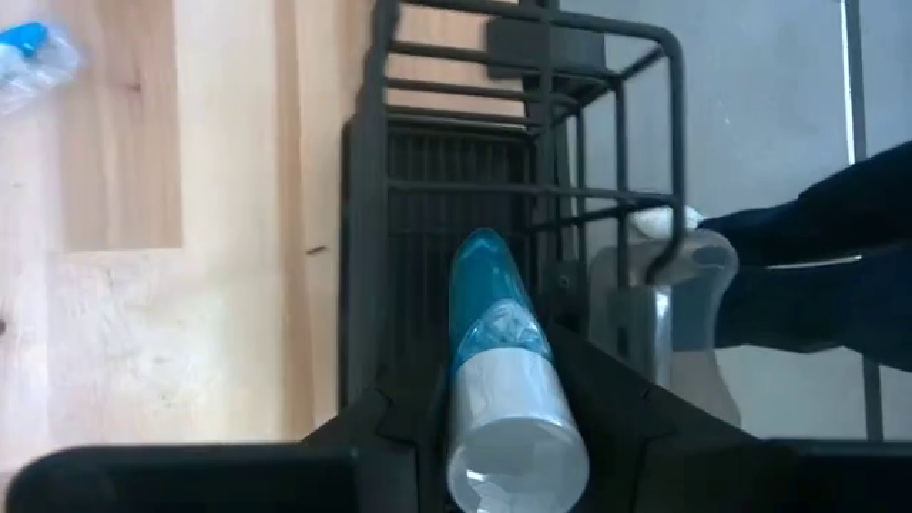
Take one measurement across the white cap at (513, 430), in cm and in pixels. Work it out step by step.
Real size ≈ 2.0 cm
Edge pixels: (451, 430), (576, 430)
Size in pixels = 576 − 451 = 125 px
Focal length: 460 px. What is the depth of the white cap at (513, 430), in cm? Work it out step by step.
Depth = focal length × real size / size in pixels = 460 × 2.0 / 125 = 7.4 cm
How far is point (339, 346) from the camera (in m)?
0.183
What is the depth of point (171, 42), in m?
0.170
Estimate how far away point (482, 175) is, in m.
0.199
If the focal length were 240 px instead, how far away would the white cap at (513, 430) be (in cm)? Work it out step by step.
Depth = focal length × real size / size in pixels = 240 × 2.0 / 125 = 3.8 cm
